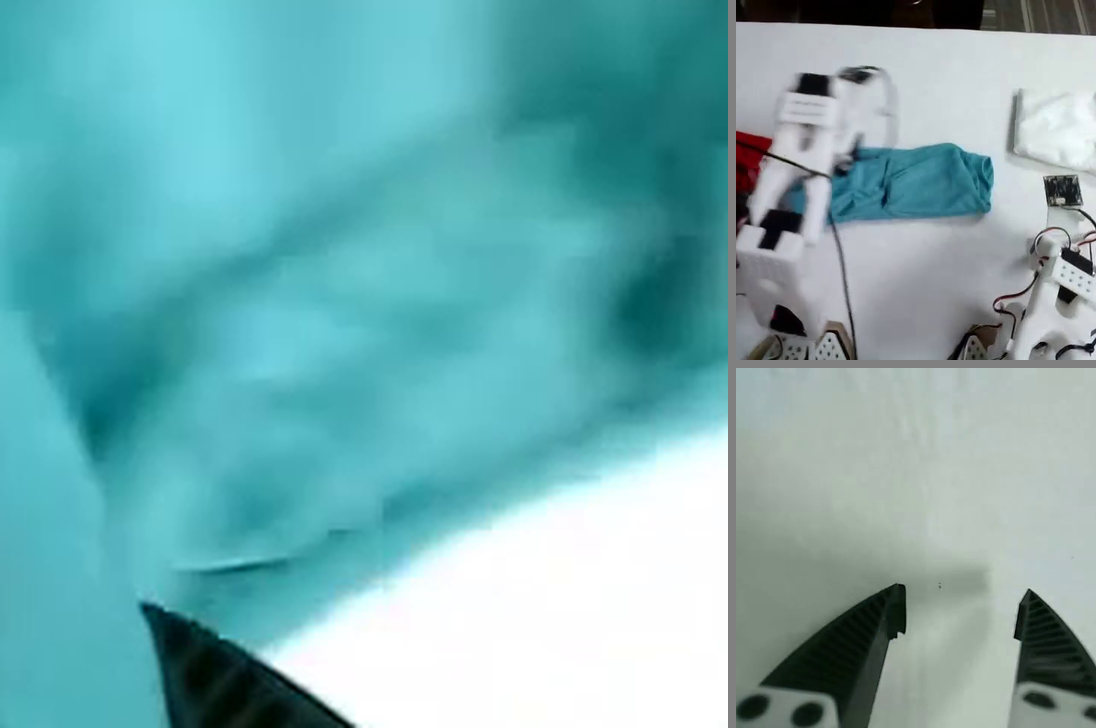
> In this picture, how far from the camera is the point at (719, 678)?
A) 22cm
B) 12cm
A) 22cm
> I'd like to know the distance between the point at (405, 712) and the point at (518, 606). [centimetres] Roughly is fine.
2cm
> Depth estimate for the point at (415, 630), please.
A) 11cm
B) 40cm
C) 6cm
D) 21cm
D) 21cm
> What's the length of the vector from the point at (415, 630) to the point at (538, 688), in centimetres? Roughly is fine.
2cm
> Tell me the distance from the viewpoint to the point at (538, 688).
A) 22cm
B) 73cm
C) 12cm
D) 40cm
A) 22cm
